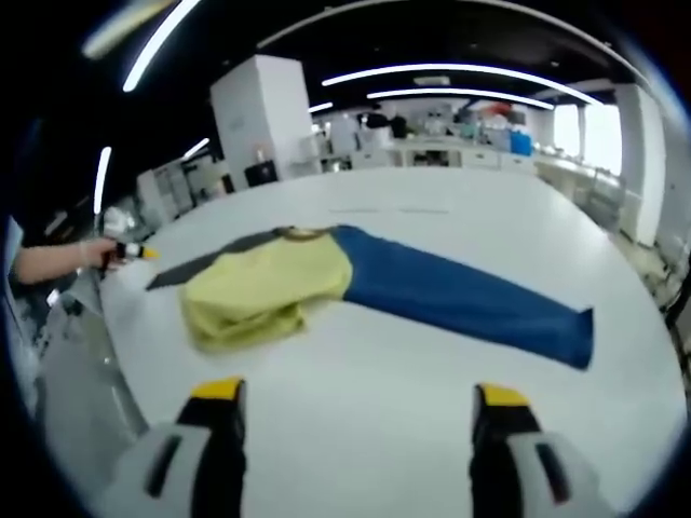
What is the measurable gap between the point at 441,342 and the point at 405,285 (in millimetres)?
92

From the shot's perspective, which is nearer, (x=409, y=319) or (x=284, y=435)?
(x=284, y=435)

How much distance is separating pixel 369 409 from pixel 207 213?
4.456 ft

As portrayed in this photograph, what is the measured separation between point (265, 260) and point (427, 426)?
361mm

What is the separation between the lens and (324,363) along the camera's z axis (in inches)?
7.99

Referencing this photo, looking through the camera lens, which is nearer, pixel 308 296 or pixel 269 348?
pixel 269 348

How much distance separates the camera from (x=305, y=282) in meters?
0.302

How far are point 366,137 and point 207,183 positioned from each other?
15.910 ft

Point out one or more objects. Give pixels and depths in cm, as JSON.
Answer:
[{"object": "white pillar", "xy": [265, 119], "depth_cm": 216.1}]

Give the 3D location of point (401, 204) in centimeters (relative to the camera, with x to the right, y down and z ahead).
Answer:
(11.3, -17.9, 52.6)

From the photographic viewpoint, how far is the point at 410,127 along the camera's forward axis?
4.839m

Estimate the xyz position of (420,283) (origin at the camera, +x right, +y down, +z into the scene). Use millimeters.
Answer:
(80, 7, 270)

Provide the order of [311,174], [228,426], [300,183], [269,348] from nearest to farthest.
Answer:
[228,426] < [269,348] < [300,183] < [311,174]

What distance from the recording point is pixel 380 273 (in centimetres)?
30.1

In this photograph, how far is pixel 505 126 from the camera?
11.465 ft

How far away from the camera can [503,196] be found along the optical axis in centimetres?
50.8

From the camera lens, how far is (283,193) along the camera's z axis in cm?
91.7

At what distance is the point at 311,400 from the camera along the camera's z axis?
0.559 feet
